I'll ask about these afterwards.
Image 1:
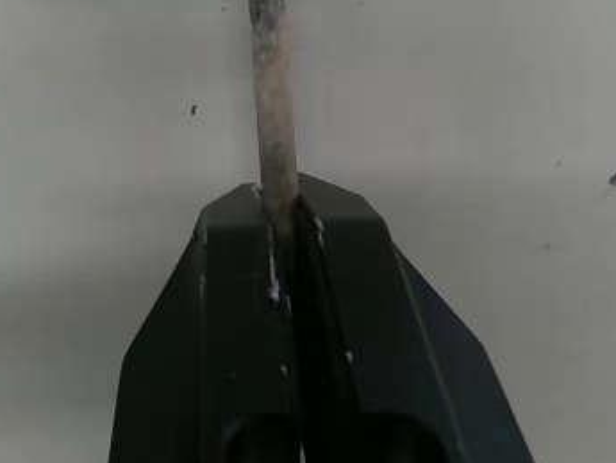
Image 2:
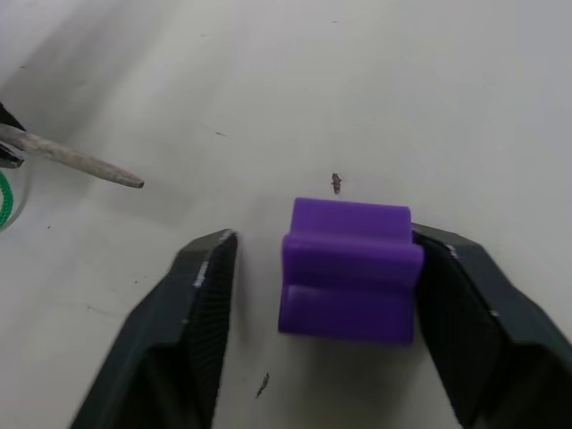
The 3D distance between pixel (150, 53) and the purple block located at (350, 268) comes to 4.9 inches.
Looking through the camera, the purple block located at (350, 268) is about 3.2 inches away.
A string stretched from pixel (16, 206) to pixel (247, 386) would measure 3.9 inches.
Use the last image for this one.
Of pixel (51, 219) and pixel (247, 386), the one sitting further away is pixel (51, 219).
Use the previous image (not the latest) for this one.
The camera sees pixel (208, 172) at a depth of 4.1 inches.
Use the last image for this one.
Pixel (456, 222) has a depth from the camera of 3.7 inches.
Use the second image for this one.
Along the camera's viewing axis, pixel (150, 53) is 5.7 inches out.
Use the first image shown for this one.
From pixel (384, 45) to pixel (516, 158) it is 1.1 inches.
